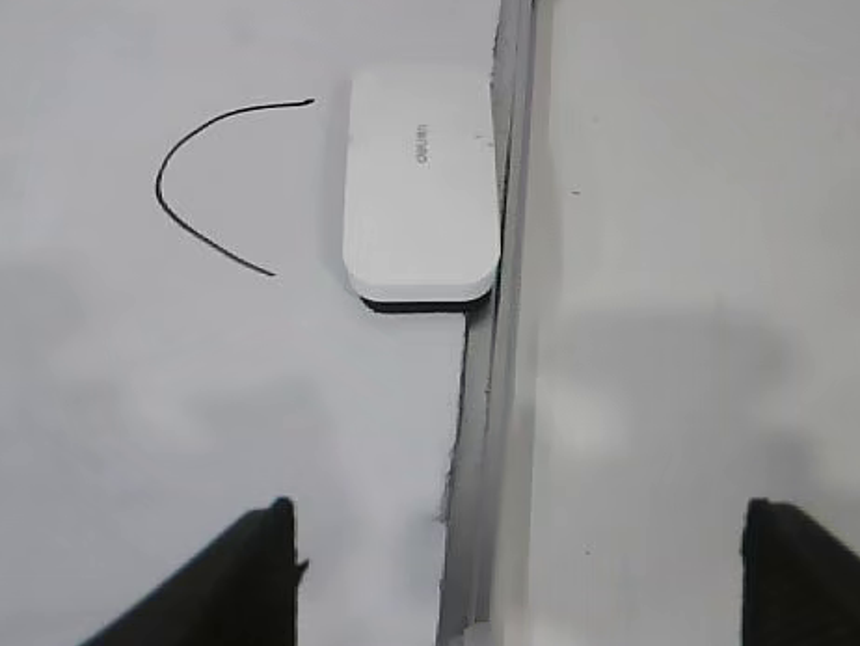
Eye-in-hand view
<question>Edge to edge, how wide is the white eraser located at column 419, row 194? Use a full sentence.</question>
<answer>The white eraser located at column 419, row 194 is approximately 6.0cm in width.</answer>
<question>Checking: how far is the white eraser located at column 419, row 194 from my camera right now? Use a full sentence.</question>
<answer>The white eraser located at column 419, row 194 is at a depth of 36.9cm.</answer>
